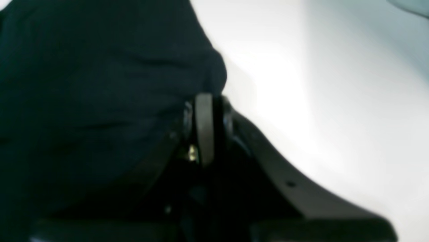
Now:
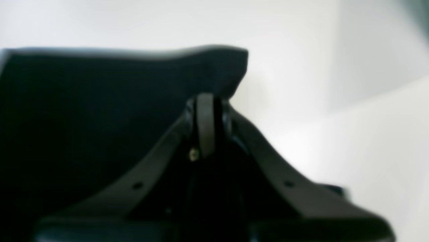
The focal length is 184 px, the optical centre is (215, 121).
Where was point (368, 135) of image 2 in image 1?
out of view
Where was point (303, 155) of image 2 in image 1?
out of view
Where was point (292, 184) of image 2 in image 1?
on the gripper
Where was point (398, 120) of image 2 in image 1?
out of view
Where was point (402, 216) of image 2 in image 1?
out of view
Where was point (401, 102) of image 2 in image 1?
out of view
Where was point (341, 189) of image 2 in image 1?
out of view
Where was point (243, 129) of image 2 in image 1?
on the gripper
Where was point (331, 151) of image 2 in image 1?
out of view
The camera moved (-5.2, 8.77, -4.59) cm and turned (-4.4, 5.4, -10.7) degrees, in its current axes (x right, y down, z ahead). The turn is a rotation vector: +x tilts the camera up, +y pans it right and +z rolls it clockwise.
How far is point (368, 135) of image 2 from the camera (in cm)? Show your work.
Same point in image 1: out of view, so can't triangulate
Depth by eye ≈ 16.7 cm
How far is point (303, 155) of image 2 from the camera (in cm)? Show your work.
Same point in image 1: out of view, so can't triangulate
Depth by eye ≈ 15.8 cm
